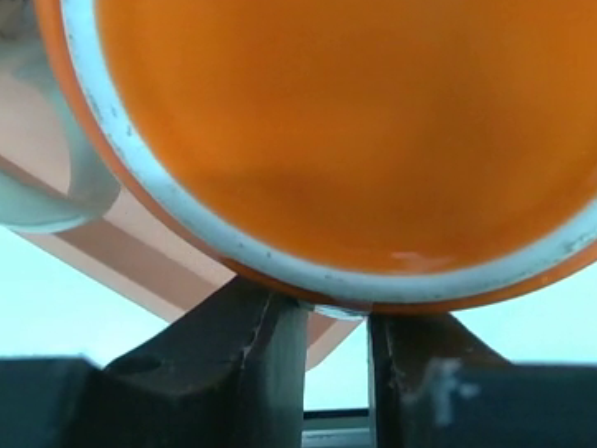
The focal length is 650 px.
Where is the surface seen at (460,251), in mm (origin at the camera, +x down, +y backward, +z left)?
(3, -83, -21)

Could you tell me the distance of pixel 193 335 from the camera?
8.9 cm

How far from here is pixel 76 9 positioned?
0.259 feet

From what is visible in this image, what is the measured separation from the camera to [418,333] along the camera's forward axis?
0.087m

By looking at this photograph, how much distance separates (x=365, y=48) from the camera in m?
0.076

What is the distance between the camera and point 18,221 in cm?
15.4

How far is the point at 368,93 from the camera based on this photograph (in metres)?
0.078

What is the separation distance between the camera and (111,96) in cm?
8.3

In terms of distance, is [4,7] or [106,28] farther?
[4,7]

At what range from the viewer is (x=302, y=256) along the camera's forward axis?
0.288 ft

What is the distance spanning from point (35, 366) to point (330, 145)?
0.169ft

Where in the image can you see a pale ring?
[396, 12]

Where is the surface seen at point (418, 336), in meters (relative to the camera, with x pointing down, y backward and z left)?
(0.015, -0.085, -0.016)

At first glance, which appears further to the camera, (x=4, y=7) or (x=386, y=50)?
(x=4, y=7)

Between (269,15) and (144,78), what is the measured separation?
18 millimetres

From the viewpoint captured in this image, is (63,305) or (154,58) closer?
(154,58)

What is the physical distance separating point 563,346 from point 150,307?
0.550 feet
